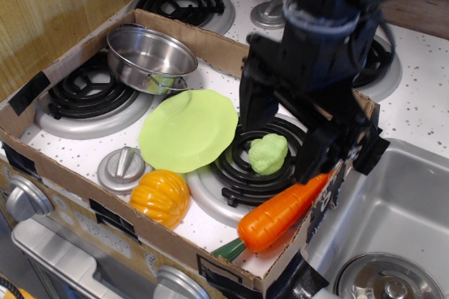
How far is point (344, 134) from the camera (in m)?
0.278
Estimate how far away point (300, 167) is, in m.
0.301
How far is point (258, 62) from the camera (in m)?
0.318
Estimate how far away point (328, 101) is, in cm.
27.6
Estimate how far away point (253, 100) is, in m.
0.329
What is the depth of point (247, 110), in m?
0.333
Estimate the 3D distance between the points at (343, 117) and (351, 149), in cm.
2.1
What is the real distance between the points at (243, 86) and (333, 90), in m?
0.065
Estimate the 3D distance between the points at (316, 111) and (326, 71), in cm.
2.9
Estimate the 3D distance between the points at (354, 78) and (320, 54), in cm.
4.3
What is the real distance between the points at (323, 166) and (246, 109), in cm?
6.3
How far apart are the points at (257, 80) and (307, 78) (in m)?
0.049
